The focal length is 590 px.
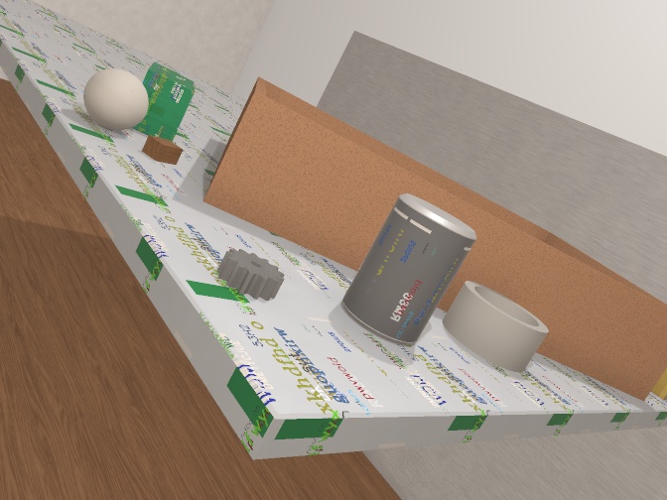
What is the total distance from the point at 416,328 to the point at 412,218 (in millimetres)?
93

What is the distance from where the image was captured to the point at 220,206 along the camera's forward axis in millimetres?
601

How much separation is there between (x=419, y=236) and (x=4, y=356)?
1192mm

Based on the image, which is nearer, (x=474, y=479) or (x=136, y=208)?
(x=136, y=208)

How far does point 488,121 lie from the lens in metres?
1.564

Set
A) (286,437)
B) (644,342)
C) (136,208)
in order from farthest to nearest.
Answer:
(644,342) → (136,208) → (286,437)

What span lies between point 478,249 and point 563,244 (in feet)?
1.464

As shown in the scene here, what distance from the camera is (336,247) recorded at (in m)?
0.627

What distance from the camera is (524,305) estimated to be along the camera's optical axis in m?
0.675

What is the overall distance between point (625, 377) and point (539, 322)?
0.209 metres

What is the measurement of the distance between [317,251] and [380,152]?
1.360 ft

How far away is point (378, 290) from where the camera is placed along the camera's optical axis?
475 mm

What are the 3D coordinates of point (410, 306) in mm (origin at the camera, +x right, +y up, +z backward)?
(62, -45, -472)

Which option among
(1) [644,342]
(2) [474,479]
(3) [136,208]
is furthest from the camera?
(2) [474,479]

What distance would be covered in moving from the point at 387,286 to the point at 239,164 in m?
0.213

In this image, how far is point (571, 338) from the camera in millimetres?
696

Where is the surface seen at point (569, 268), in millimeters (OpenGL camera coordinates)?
(272, -21, -666)

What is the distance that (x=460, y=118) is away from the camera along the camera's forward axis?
5.365 feet

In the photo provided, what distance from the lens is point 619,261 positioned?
1247 mm

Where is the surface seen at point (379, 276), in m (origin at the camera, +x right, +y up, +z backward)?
(0.037, -0.021, -0.475)

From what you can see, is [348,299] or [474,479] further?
[474,479]

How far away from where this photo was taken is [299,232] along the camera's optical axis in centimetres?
61.8
